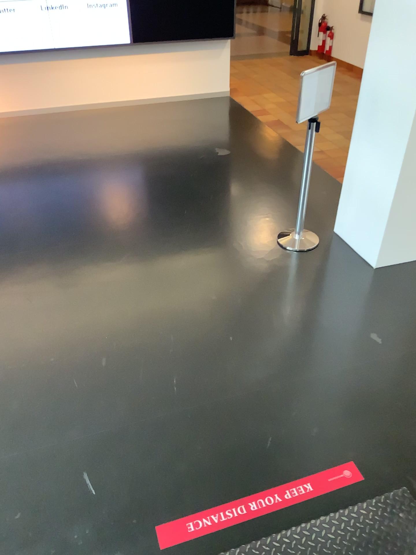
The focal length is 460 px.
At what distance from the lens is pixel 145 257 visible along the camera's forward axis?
3.74 metres

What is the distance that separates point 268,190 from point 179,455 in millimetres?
3100

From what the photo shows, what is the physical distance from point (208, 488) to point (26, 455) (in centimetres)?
92

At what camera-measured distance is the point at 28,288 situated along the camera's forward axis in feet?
11.2

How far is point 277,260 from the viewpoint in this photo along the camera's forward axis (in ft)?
12.1

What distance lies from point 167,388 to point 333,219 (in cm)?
237

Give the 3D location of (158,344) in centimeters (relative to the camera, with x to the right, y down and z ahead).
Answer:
(-31, 47, 294)

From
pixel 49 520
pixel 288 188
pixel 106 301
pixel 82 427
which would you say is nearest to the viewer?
pixel 49 520

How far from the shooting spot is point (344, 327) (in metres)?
3.06

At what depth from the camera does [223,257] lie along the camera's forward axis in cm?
374

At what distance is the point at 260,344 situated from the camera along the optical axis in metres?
2.94

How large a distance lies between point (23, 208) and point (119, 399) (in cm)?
264

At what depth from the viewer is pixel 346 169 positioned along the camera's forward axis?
3.72m

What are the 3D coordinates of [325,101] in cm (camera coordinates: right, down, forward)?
(84, -121, 328)

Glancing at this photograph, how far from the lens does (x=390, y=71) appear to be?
2982mm

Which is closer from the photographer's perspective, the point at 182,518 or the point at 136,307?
the point at 182,518

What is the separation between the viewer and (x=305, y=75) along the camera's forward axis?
3.36m

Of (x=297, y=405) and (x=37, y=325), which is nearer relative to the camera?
(x=297, y=405)

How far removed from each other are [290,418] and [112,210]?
2.76 metres

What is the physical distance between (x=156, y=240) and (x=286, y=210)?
1.31 meters

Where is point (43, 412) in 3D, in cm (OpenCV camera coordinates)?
(-89, 76, 251)

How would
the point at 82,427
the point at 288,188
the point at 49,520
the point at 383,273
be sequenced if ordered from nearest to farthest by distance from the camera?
the point at 49,520 → the point at 82,427 → the point at 383,273 → the point at 288,188

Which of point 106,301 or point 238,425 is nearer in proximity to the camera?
point 238,425
